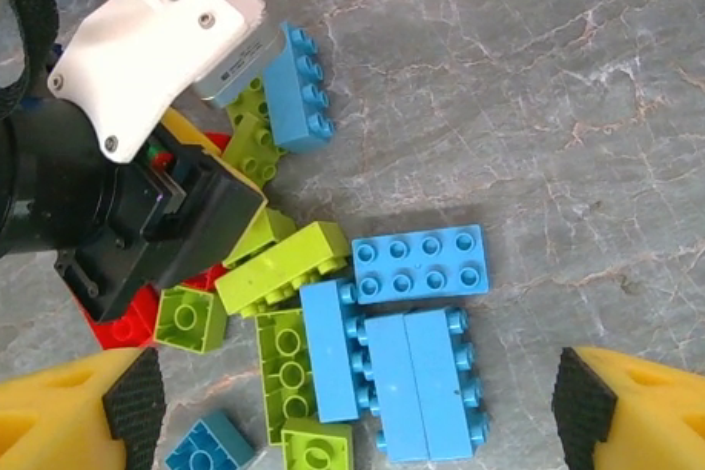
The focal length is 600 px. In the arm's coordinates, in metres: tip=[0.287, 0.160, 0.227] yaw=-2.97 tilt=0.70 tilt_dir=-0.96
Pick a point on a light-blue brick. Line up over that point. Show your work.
Light-blue brick: at (418, 264)
Where the gripper would land: (503, 293)
Error right in the image: about -0.036 m
Error up in the image: about 0.013 m
Image right, in the arm's axes = (cos(yaw), sin(yaw)) = (cos(-2.97), sin(-2.97)) = (-0.985, -0.171)
Image up, in the arm's axes = (-sin(yaw), cos(yaw)) = (0.171, -0.985)
Move = error right * image right + error up * image up = -0.036 * (-0.985, -0.171) + 0.013 * (0.171, -0.985) = (0.038, -0.007) m
Target = tip + move = (0.287, 0.160) + (0.038, -0.007) = (0.325, 0.153) m
Distance to move = sqrt(0.038^2 + (-0.007)^2) = 0.039 m
Already lined up (within 0.02 m)? 0.039 >= 0.02, so no
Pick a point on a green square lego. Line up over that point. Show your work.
Green square lego: at (192, 318)
Where the gripper would land: (503, 293)
Error right in the image: about -0.160 m
Error up in the image: about -0.016 m
Image right, in the arm's axes = (cos(yaw), sin(yaw)) = (cos(-2.97), sin(-2.97)) = (-0.985, -0.171)
Image up, in the arm's axes = (-sin(yaw), cos(yaw)) = (0.171, -0.985)
Move = error right * image right + error up * image up = -0.160 * (-0.985, -0.171) + (-0.016) * (0.171, -0.985) = (0.155, 0.043) m
Target = tip + move = (0.287, 0.160) + (0.155, 0.043) = (0.442, 0.203) m
Distance to move = sqrt(0.155^2 + 0.043^2) = 0.161 m
Already lined up (within 0.02 m)? 0.161 >= 0.02, so no
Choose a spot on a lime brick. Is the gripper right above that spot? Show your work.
Lime brick: at (315, 252)
Where the gripper would land: (503, 293)
Error right in the image: about -0.084 m
Error up in the image: about 0.020 m
Image right, in the arm's axes = (cos(yaw), sin(yaw)) = (cos(-2.97), sin(-2.97)) = (-0.985, -0.171)
Image up, in the arm's axes = (-sin(yaw), cos(yaw)) = (0.171, -0.985)
Move = error right * image right + error up * image up = -0.084 * (-0.985, -0.171) + 0.020 * (0.171, -0.985) = (0.086, -0.005) m
Target = tip + move = (0.287, 0.160) + (0.086, -0.005) = (0.373, 0.155) m
Distance to move = sqrt(0.086^2 + (-0.005)^2) = 0.086 m
Lined up (within 0.02 m)? 0.086 >= 0.02, so no
